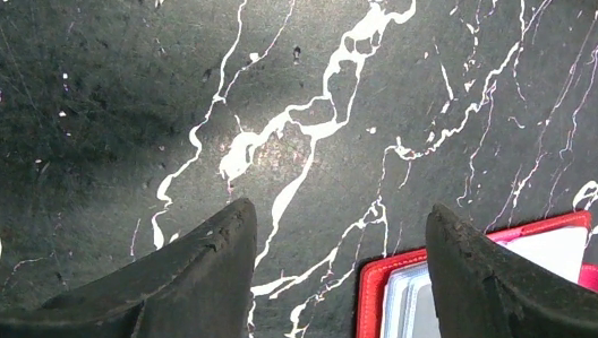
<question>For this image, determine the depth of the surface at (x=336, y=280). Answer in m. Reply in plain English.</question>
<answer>I'd say 0.233 m.</answer>
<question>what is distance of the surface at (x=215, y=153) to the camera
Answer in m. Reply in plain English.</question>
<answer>Estimated at 0.186 m.</answer>
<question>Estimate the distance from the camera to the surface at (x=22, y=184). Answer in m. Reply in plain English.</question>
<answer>Close to 0.167 m.</answer>
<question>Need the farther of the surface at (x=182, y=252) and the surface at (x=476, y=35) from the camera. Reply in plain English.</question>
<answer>The surface at (x=476, y=35) is the more distant one.</answer>
